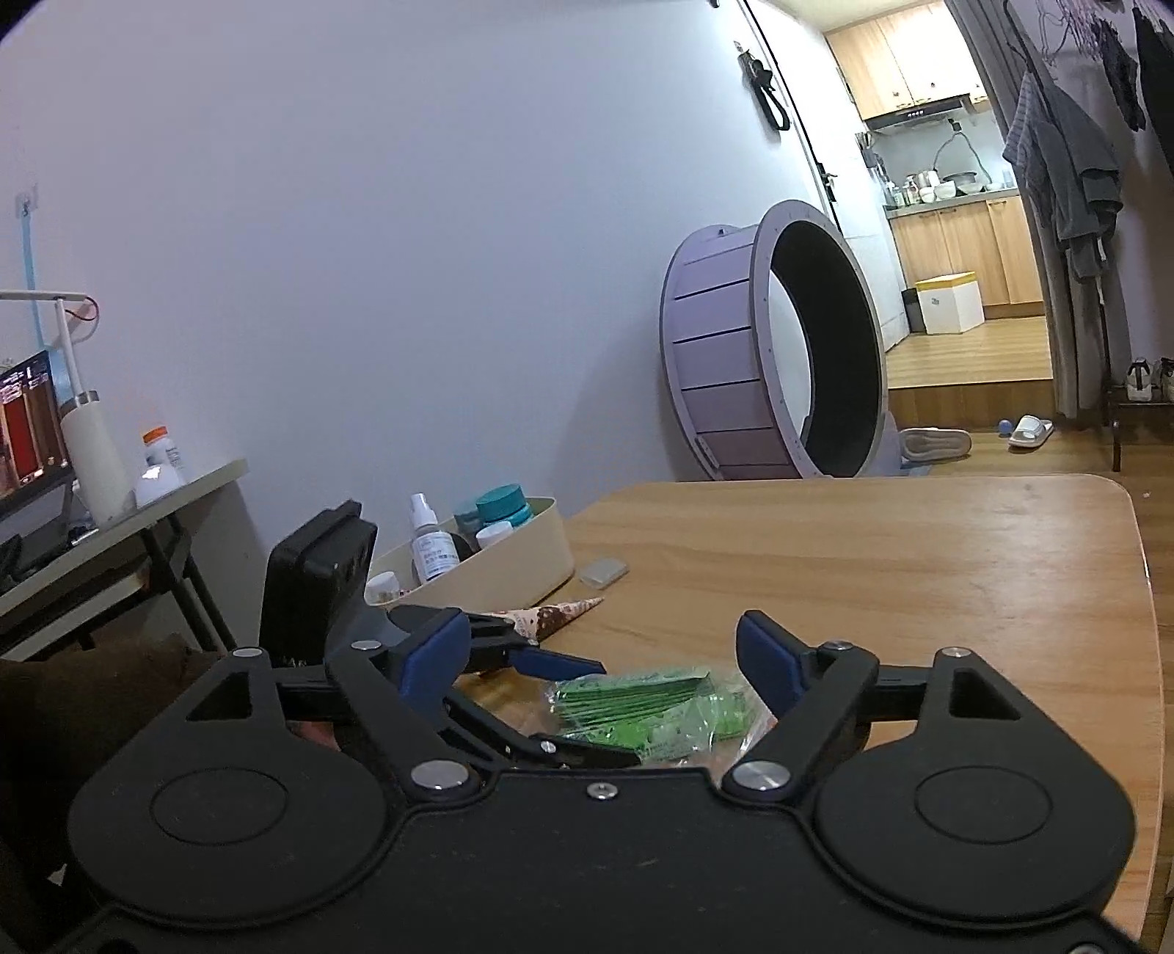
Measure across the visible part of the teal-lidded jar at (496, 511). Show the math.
Physical size ~ 4.4 cm
Endpoints: (481, 519), (525, 498)
Size in the image = sqrt((525 - 481)**2 + (519 - 498)**2) = 49 px
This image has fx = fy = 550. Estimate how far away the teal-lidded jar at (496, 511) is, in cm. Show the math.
Distance = focal length * physical size / size in the image = 550 * 4.4 / 49 = 49.4 cm
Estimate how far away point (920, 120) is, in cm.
258.6
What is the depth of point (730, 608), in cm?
36.4
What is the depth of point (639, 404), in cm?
141.2
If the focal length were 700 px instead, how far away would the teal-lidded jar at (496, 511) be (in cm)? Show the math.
Distance = focal length * physical size / size in the image = 700 * 4.4 / 49 = 62.9 cm
